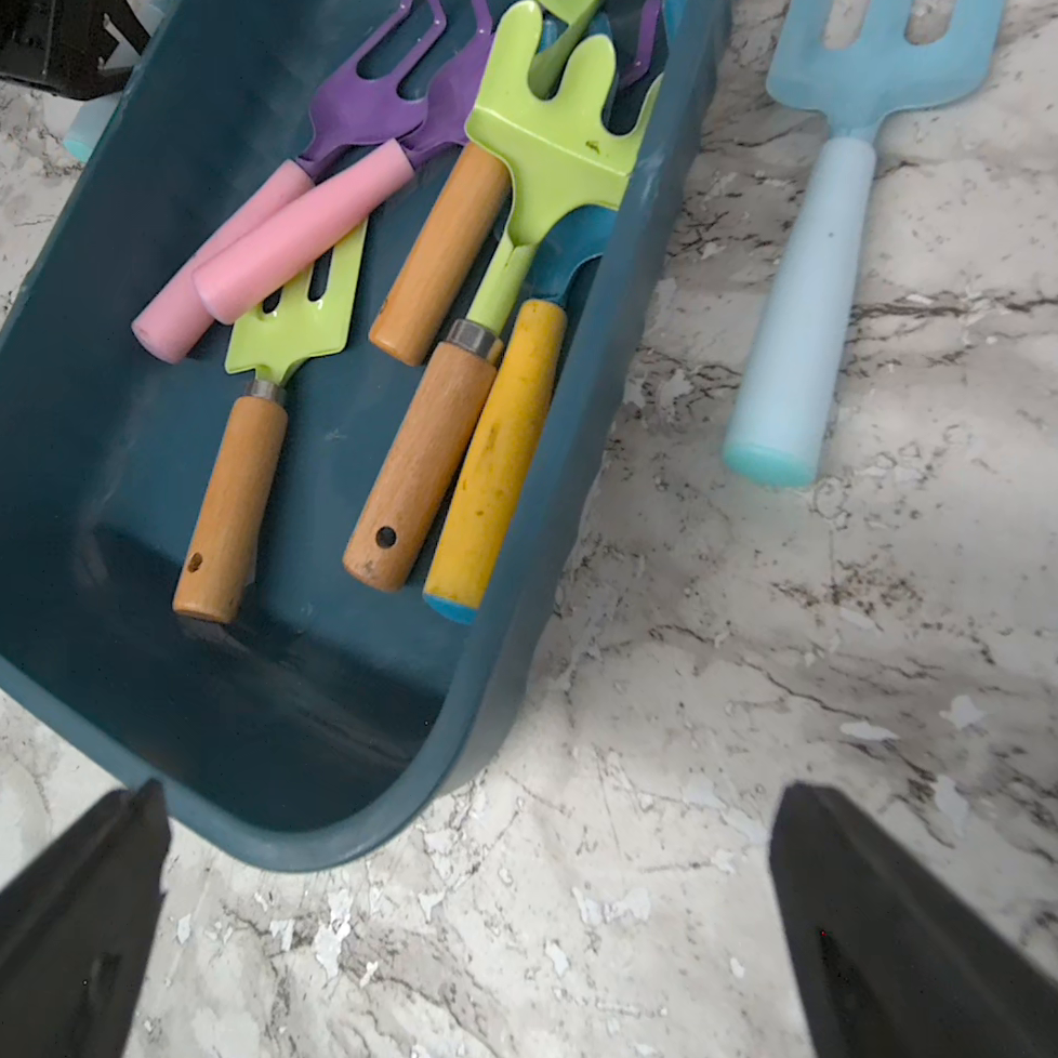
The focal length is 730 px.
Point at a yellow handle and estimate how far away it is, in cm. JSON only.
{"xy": [512, 420], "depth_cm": 22.5}
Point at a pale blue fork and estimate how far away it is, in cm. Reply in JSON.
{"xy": [880, 78], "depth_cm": 23.4}
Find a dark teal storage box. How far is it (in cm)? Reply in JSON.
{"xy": [303, 722], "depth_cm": 23.7}
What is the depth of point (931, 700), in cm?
18.0
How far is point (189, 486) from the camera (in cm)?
31.4
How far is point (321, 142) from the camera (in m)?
0.337
